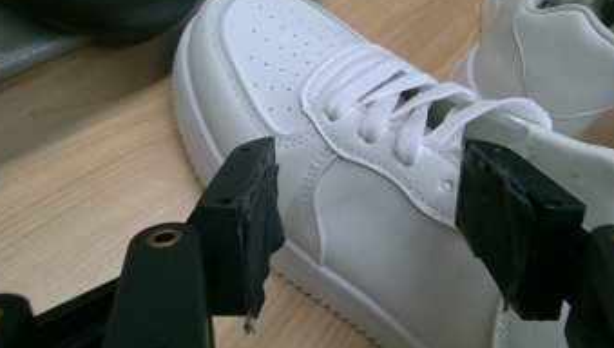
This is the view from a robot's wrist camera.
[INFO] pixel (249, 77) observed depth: 162 millimeters
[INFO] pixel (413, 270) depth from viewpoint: 142 millimeters
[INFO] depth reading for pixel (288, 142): 152 millimeters
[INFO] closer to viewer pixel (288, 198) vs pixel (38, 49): pixel (288, 198)
